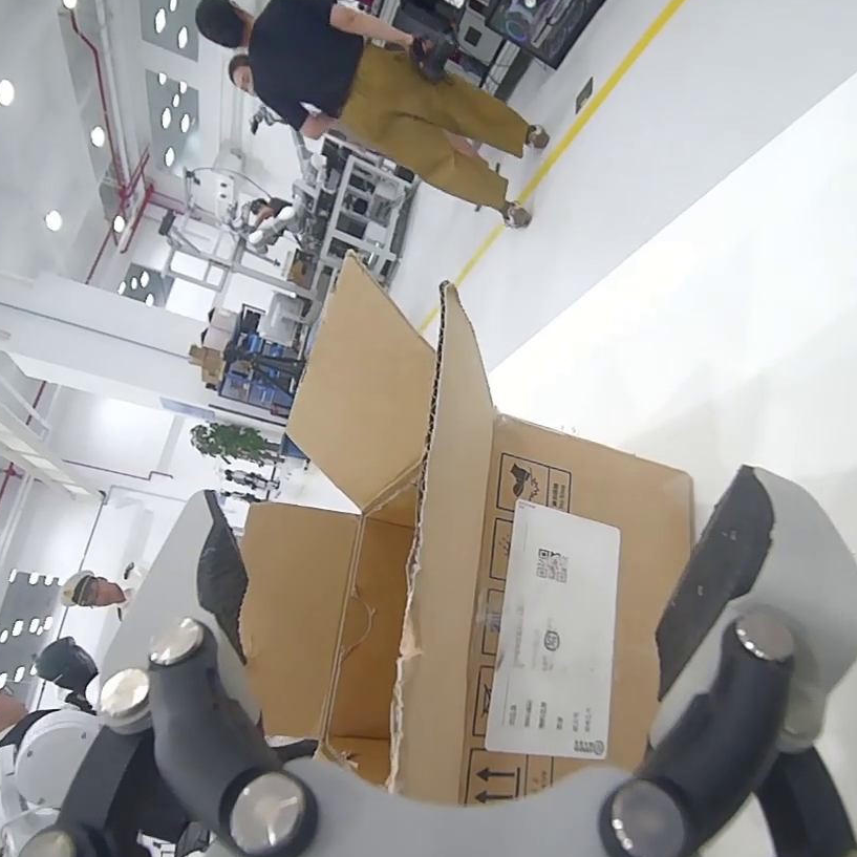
From where this photo was taken, how far away is the box at (369, 618)? Give it in millimeters. Leave out the unit.
Answer: 523
If you measured the white label at (556, 633) with a tape, what would you get along its longest side? Give it in millimeters. Leave out the unit.
Answer: 125
